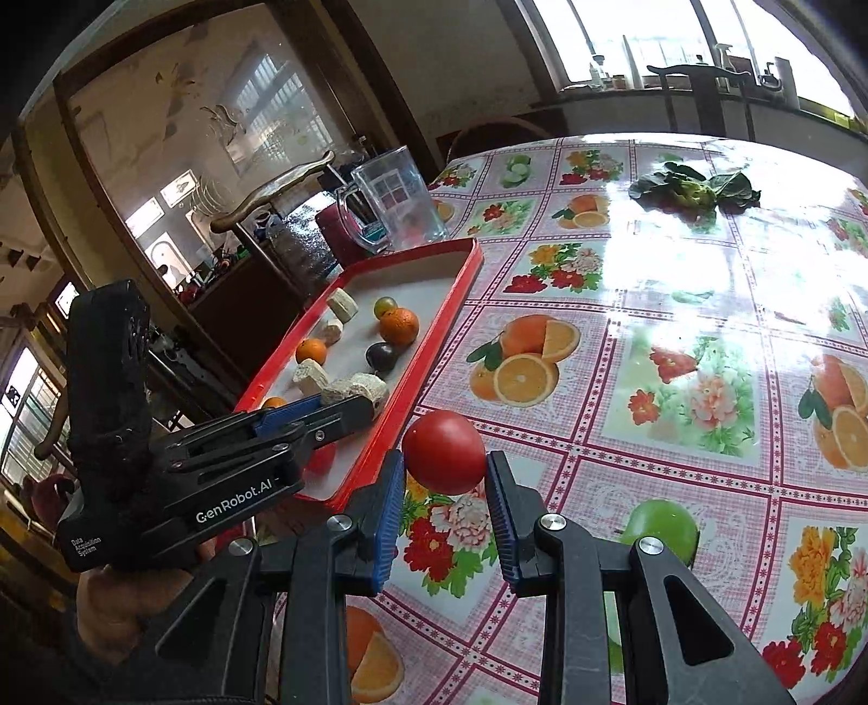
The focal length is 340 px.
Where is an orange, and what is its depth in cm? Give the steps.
Location: (525, 380)
Endpoints: (493, 380), (557, 380)
Size in pixels = 557 − 493 = 64 px
Real size ≈ 4.5 cm
Depth = focal length × real size / size in pixels = 340 × 4.5 / 64 = 23.9 cm
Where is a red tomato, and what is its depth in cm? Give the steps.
Location: (444, 451)
Endpoints: (429, 413), (458, 494)
Size in pixels = √((458 − 429)² + (494 − 413)²) = 86 px
Real size ≈ 3.2 cm
Depth = focal length × real size / size in pixels = 340 × 3.2 / 86 = 12.7 cm
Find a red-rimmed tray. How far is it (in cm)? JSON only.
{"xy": [429, 280], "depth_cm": 37.3}
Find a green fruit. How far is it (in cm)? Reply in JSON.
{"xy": [664, 520], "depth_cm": 12.5}
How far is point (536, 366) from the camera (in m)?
0.227
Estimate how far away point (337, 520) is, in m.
0.078
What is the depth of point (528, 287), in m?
0.296
